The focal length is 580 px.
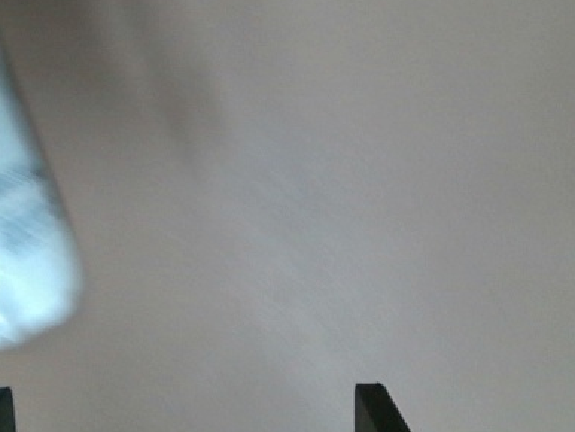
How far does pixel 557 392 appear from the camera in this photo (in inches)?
15.71

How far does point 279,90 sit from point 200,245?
0.098m

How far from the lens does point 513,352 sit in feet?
1.265

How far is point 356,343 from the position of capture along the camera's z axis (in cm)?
36.3

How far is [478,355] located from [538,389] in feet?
0.165

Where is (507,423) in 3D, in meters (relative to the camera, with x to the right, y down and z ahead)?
(0.142, 0.135, 0.398)

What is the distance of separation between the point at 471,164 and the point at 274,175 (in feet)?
0.381

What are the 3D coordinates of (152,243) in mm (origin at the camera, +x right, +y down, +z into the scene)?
(-77, 16, 323)

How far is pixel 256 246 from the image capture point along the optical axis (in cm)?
33.5

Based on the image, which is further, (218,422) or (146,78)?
(218,422)

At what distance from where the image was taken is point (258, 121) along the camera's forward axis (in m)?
0.317

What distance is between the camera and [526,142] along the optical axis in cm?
35.1

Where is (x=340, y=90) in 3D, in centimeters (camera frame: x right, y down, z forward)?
(2.9, -7.0, 32.2)

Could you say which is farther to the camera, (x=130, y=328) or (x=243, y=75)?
(x=130, y=328)

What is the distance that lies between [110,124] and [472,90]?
0.670 feet

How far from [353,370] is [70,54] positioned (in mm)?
249

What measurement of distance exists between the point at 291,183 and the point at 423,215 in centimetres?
8.2

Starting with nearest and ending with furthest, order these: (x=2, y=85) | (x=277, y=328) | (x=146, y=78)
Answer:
(x=2, y=85) < (x=146, y=78) < (x=277, y=328)

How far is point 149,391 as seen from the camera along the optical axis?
1.133ft

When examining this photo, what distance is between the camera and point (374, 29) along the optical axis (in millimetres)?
317

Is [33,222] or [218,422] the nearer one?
[33,222]

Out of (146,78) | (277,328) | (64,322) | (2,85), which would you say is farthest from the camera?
(277,328)

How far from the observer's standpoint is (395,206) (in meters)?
0.345
